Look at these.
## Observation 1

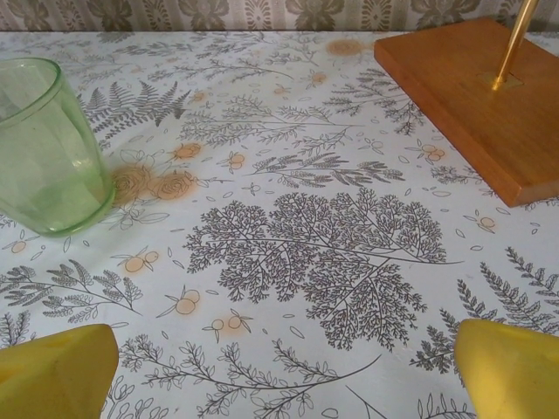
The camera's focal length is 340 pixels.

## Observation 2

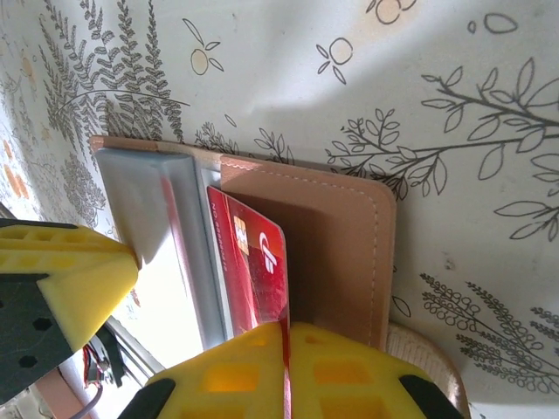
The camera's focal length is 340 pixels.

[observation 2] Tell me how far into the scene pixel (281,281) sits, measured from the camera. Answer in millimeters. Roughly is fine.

90

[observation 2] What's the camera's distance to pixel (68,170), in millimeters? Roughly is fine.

234

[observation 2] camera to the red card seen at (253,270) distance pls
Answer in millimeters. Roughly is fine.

105

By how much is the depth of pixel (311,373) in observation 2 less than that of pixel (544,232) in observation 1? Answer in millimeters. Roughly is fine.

131

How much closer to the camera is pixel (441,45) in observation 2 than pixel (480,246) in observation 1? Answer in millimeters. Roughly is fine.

132

